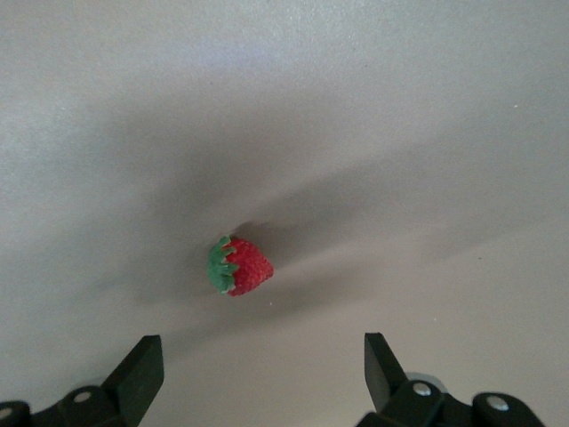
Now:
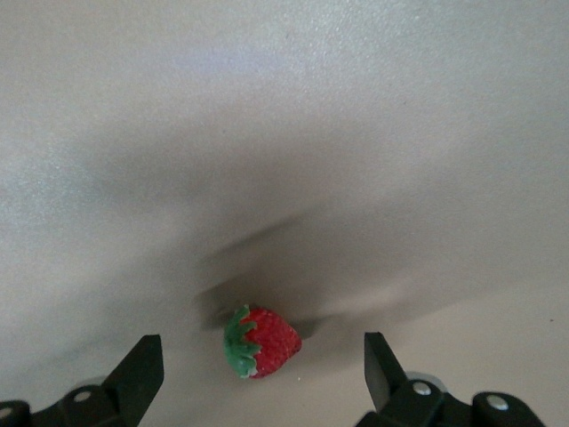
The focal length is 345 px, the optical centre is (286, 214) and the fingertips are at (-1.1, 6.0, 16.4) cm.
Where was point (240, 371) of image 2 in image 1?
[221, 287]
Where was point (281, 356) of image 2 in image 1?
[255, 276]
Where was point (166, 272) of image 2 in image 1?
[158, 214]
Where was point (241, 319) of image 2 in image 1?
[222, 246]
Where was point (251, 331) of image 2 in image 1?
[231, 254]
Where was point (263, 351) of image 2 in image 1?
[240, 270]
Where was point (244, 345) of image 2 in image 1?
[225, 265]
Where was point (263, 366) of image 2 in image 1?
[240, 282]
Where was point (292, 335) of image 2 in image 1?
[266, 262]
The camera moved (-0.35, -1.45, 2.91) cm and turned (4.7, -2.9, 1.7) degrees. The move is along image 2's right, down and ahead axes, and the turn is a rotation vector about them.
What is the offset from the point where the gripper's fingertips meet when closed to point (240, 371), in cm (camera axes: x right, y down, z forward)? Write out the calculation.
In image 1: (221, 287)
Lens distortion: small
Corrected for the turn = (221, 287) rotated by (-4.7, 2.9, -1.7) degrees = (240, 318)
Disparity in y = 318 - 371 = -53 px
Pixels from centre = 318 - 214 = 104 px
Depth = (focal length · move down - pixels from centre · move ahead) / disparity = (345 · (-1.45) - 104 · 2.91) / (-53) = (-500.25 - 302.64) / (-53) = -802.89 / (-53) = 15.1 cm
Right of the camera = (x - centre x) · depth / focal length = (240 - 286) · 15.1 / 345 = -2.0 cm
Down from the camera = (y - centre y) · depth / focal length = (371 - 214) · 15.1 / 345 = 6.9 cm
From the fingertips = (right, down, depth) - fingertips = (-2.0, 6.9, 15.1) - (-1.1, 6.0, 16.4) = (-0.9, 0.9, -1.3) cm
Between the fingers? yes
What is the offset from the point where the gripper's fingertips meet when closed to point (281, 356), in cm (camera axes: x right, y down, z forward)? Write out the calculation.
In image 1: (255, 276)
Lens distortion: small
Corrected for the turn = (255, 276) rotated by (-4.7, 2.9, -1.7) degrees = (274, 306)
Disparity in y = 306 - 356 = -50 px
Pixels from centre = 306 - 214 = 92 px
Depth = (focal length · move down - pixels from centre · move ahead) / disparity = (345 · (-1.45) - 92 · 2.91) / (-50) = (-500.25 - 267.72) / (-50) = -767.97 / (-50) = 15.4 cm
Right of the camera = (x - centre x) · depth / focal length = (281 - 286) · 15.4 / 345 = -0.2 cm
Down from the camera = (y - centre y) · depth / focal length = (356 - 214) · 15.4 / 345 = 6.3 cm
From the fingertips = (right, down, depth) - fingertips = (-0.2, 6.3, 15.4) - (-1.1, 6.0, 16.4) = (0.9, 0.3, -1.0) cm
Between the fingers? yes
